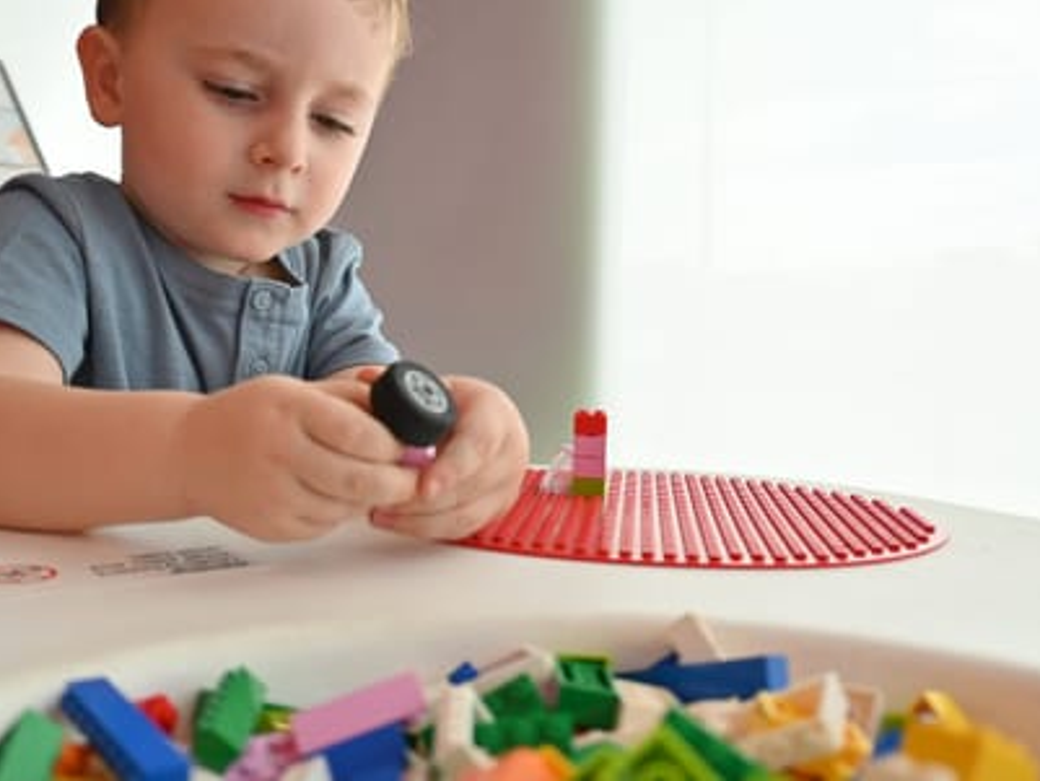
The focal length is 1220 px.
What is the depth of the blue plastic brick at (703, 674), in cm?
36.5
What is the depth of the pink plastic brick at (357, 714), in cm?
32.9
